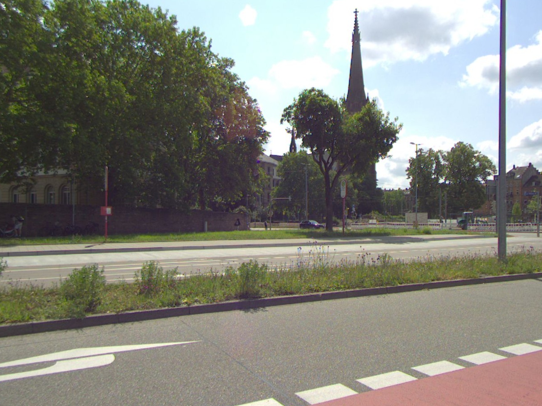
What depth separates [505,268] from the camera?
11071mm

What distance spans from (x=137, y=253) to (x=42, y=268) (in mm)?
5324

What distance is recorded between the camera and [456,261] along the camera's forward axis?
10314 millimetres

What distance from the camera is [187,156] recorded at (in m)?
45.8

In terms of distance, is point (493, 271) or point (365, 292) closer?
point (365, 292)

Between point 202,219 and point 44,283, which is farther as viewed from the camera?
point 202,219

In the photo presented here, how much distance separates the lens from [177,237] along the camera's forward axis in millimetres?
23069

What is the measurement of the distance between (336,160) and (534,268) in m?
24.7

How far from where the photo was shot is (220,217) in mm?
52348

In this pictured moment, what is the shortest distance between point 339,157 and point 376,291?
87.2 feet

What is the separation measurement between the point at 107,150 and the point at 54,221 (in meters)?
7.22

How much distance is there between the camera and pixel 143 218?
1565 inches

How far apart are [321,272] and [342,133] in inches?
1001

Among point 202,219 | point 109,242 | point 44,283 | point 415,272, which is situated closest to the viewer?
point 44,283

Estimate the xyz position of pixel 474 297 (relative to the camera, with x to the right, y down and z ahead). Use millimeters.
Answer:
(3518, 1587, 7773)

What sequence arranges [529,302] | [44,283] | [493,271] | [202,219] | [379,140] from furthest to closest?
1. [202,219]
2. [379,140]
3. [493,271]
4. [44,283]
5. [529,302]

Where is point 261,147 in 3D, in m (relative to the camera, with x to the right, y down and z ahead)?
(-1.02, -5.65, 46.54)

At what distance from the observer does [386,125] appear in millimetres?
33508

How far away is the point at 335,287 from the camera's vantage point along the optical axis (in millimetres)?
7869

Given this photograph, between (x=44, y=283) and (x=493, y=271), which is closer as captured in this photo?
(x=44, y=283)

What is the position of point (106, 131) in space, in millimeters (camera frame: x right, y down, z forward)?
(-11605, -4799, 30758)

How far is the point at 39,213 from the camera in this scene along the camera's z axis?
101ft

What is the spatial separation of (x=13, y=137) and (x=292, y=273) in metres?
28.3
